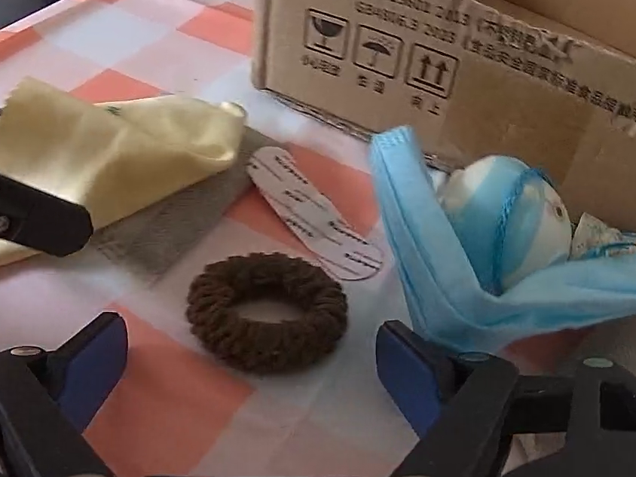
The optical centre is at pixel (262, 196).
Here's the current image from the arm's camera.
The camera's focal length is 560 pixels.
- Provide the 3D position vector of the blue face mask in the camera's frame, axes x right, y up, z backward, in millimeters.
= (46, -26, -123)
- If the camera's axes are x right, y up, z backward, what are the coordinates of the brown scrunchie relative to the camera, in millimeters?
= (-1, -42, -155)
